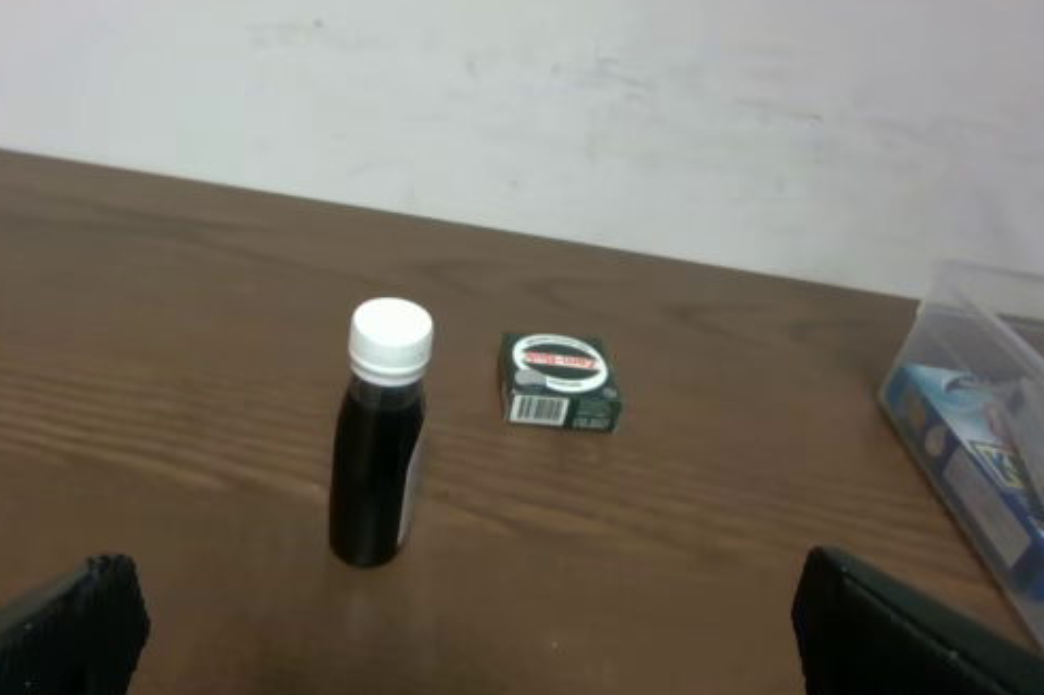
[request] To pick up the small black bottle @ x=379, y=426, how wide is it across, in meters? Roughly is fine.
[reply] 0.03
